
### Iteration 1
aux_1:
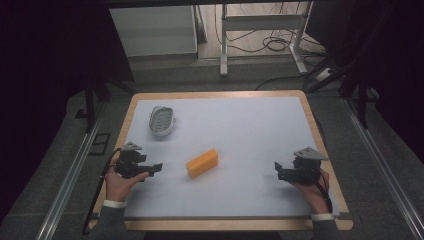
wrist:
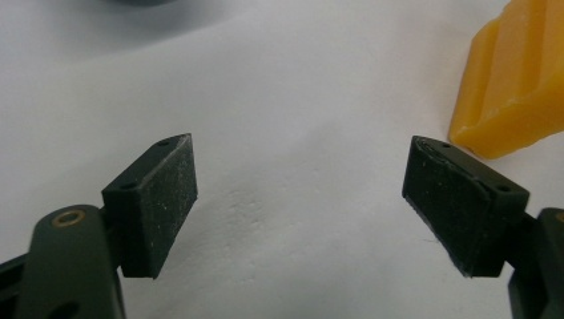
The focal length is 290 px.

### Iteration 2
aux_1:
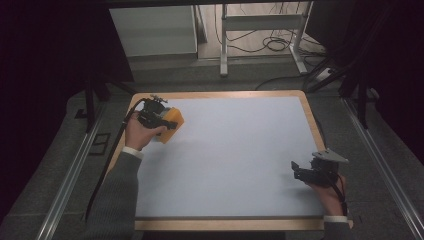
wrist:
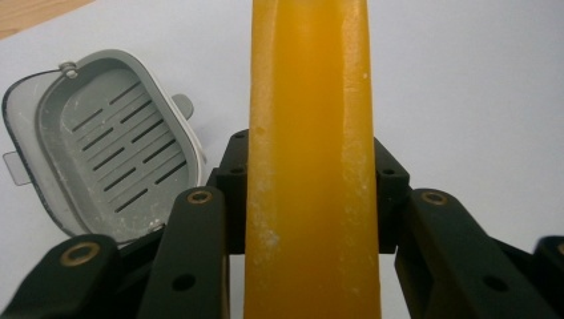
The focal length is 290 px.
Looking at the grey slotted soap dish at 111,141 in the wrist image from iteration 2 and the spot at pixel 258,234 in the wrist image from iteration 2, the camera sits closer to the spot at pixel 258,234 in the wrist image from iteration 2.
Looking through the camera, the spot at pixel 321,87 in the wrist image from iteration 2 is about 77mm away.
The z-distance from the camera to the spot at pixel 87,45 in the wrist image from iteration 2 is 243mm.
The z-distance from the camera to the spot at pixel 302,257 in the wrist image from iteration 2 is 70mm.
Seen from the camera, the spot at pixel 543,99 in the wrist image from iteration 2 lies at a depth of 269mm.
